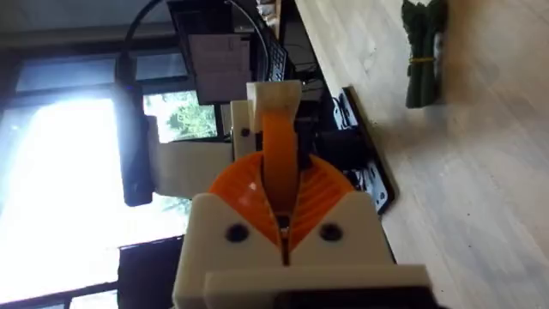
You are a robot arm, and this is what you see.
Relative to the camera, the dark green vegetable at (422, 55) sits at a depth of 0.3 m.
From where the picture was taken, the surface at (90, 222) is about 2.4 m away.
A straight line from the surface at (76, 81) to the dark green vegetable at (422, 55) would be 3.3 m long.
The surface at (19, 31) has a depth from the camera of 2.6 m.
